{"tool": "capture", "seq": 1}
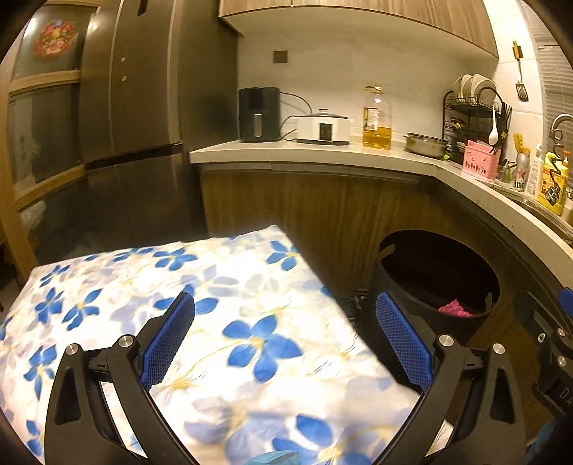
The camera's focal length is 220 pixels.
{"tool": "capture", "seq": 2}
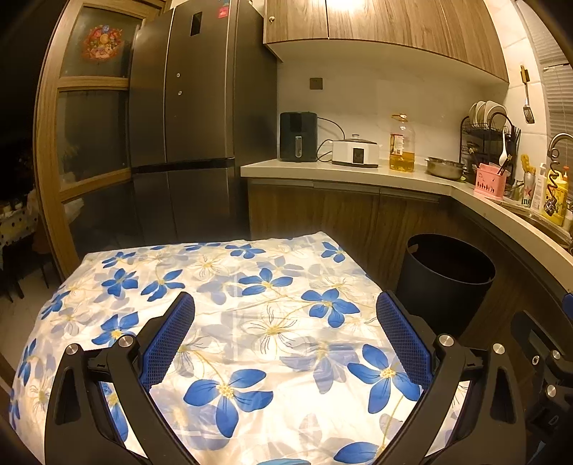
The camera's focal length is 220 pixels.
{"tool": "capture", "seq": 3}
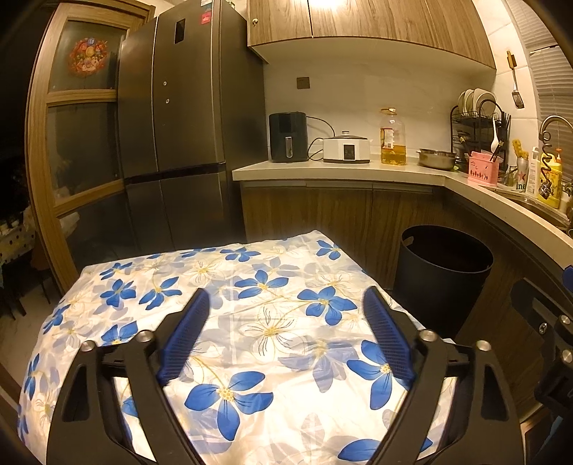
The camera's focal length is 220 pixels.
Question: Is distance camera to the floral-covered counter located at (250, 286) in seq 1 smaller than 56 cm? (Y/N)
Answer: Y

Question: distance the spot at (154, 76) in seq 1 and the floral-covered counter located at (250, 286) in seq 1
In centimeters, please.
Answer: around 82.2 cm

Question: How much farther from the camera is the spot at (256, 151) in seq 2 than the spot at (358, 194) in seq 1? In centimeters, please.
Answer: 33.5 cm

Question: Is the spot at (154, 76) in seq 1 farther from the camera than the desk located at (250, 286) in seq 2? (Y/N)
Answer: Y

